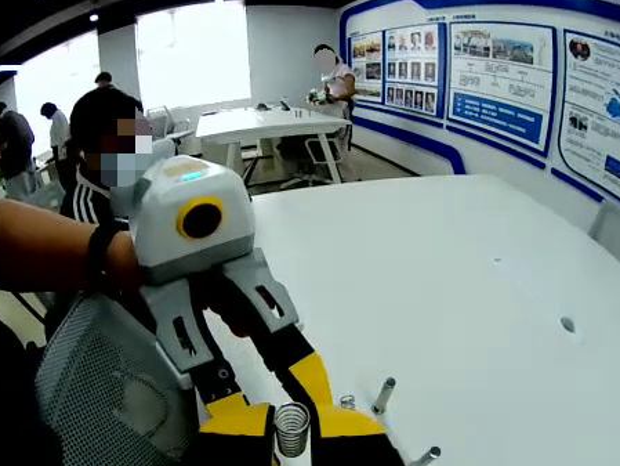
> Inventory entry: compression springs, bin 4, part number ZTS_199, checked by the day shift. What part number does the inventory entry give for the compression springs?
The part number given is ZTS_199.
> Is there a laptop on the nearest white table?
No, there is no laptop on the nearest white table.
> Between point column 312, row 132 and the spring seen at column 289, row 429, what's the distance, in m? Digits only.
2.23
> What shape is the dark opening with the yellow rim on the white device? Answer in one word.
Round
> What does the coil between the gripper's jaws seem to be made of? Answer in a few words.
Shiny metal wire
> Depth of point column 282, row 134 from the viewer, in m? Digits only.
2.11
